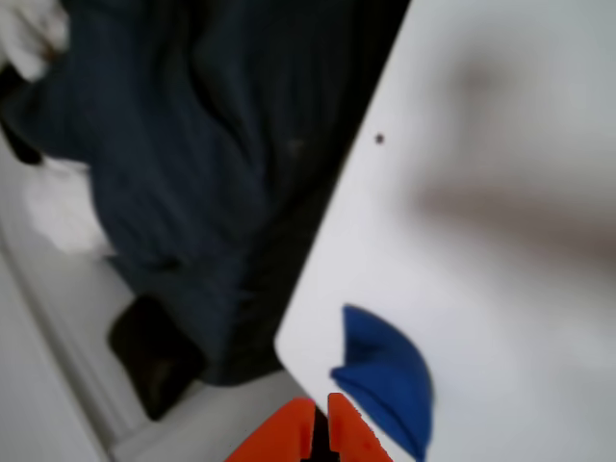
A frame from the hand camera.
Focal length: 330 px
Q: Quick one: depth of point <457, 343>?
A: 0.288 m
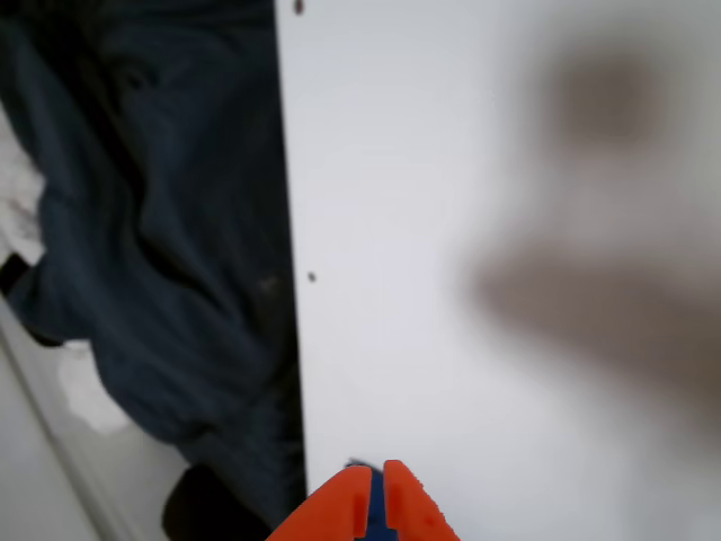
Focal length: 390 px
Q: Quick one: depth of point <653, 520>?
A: 0.179 m
